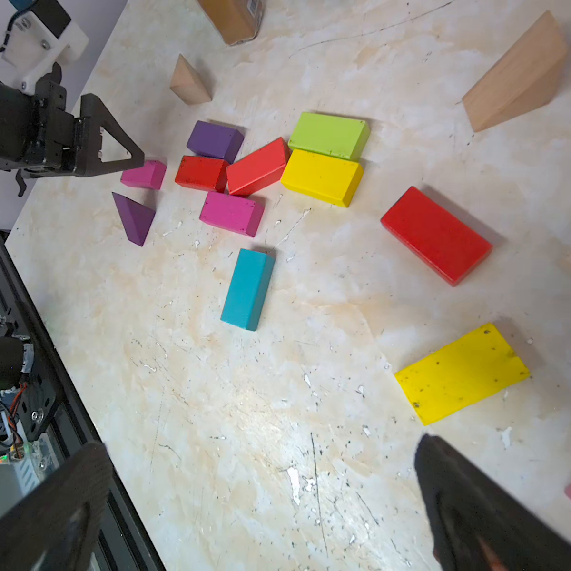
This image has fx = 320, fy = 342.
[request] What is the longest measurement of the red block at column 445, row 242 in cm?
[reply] 6.2 cm
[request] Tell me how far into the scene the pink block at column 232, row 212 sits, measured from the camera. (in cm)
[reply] 29.3 cm
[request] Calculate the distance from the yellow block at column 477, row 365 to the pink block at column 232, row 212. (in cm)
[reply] 21.1 cm
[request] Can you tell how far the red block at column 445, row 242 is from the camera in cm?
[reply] 20.0 cm
